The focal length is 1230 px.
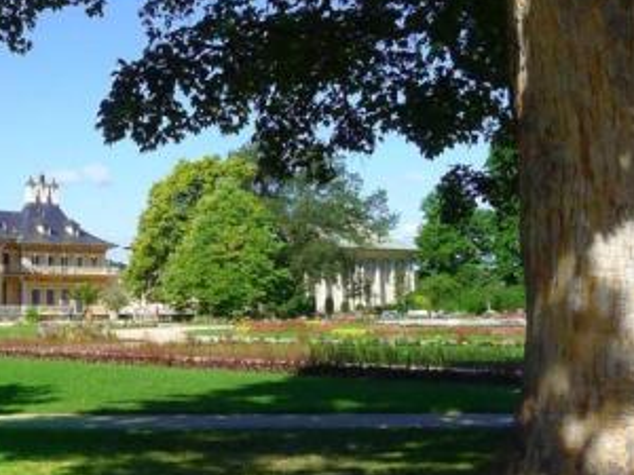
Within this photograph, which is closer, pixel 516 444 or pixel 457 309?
pixel 516 444

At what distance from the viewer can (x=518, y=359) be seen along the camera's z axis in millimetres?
25927

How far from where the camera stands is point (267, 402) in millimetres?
18283

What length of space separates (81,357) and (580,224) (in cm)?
2406

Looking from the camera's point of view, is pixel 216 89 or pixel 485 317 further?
pixel 485 317

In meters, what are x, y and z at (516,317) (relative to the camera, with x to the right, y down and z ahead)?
(9.21, 3.71, 58.71)

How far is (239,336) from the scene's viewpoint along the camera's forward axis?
40.3 metres

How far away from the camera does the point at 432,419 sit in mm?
16156

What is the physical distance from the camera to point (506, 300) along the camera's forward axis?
75243 mm

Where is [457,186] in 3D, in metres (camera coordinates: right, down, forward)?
(1.77, -0.65, 15.89)

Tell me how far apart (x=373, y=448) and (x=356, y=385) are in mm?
8953

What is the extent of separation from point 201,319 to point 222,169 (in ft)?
40.5

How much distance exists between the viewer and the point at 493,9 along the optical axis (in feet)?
39.8

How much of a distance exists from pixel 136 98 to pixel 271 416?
5427mm

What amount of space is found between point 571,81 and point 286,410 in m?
11.0

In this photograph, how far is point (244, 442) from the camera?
13.3 meters

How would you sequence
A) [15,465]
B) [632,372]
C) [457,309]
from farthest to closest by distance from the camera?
[457,309] → [15,465] → [632,372]

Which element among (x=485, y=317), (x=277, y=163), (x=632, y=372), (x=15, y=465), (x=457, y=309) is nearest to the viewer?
(x=632, y=372)

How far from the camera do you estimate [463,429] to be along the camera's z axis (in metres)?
14.7

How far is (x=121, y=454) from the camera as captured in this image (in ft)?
40.3

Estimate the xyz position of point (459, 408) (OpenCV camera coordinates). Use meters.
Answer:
(1.98, 2.39, 17.63)

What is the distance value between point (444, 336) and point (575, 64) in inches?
1238

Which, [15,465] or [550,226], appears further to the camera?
[15,465]
